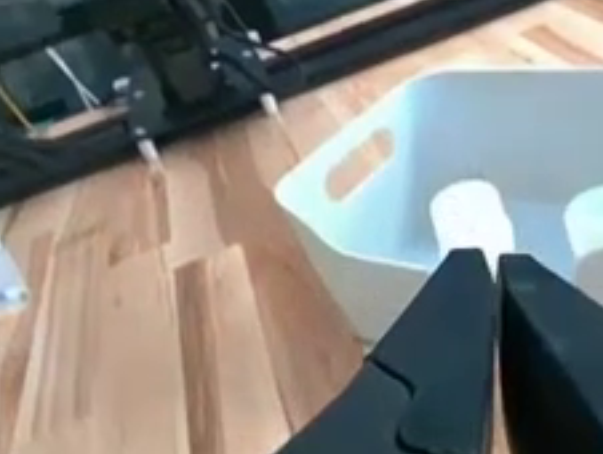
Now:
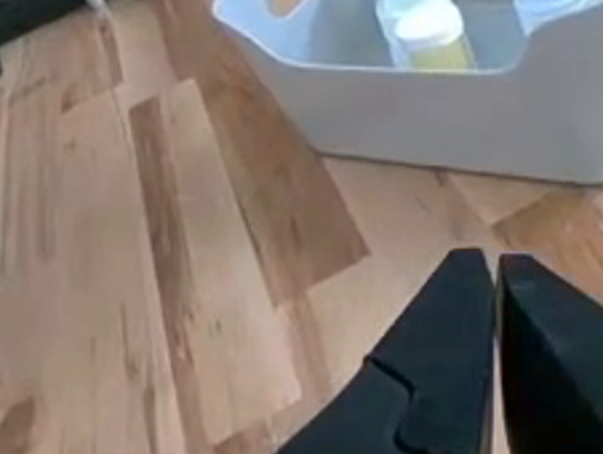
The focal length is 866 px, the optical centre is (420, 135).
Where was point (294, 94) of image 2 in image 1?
[342, 282]
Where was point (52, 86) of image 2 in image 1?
[100, 237]
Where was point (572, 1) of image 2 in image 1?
out of view
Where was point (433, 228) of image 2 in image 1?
hidden
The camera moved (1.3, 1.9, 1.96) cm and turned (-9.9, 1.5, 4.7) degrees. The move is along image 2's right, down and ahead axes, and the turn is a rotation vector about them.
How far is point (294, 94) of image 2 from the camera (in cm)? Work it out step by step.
Same point in image 1: (342, 282)
Lens distortion: small
Corrected for the turn = (342, 282) rotated by (9.9, -1.5, -4.7) degrees = (326, 138)
Disparity in y = 138 - 94 = 44 px
Pixels from centre = 138 - 135 = 3 px
Depth = (focal length * move down - pixels from centre * move ahead) / disparity = (866 * 1.9 - 3 * 1.96) / 44 = (1645.4 - 5.88) / 44 = 1639.52 / 44 = 37.3 cm
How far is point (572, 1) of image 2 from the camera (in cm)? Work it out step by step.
Same point in image 1: out of view, so can't triangulate
Estimated depth ≈ 31.7 cm
